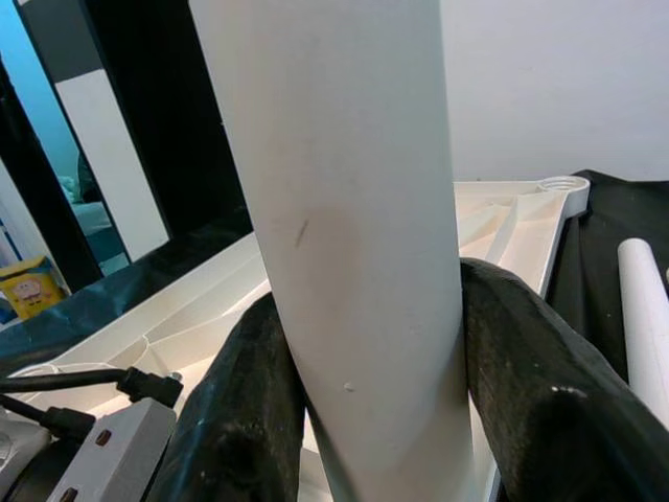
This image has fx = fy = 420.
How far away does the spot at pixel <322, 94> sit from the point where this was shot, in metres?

Looks like 0.056 m.

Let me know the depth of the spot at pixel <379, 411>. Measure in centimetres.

The depth is 7.0 cm.

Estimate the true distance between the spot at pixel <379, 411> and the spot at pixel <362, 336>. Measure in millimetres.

Close to 15 mm.

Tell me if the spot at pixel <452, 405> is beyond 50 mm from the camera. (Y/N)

Y

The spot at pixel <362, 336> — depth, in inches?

Depth: 2.6 in.

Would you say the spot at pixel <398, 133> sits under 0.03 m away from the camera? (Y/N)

N

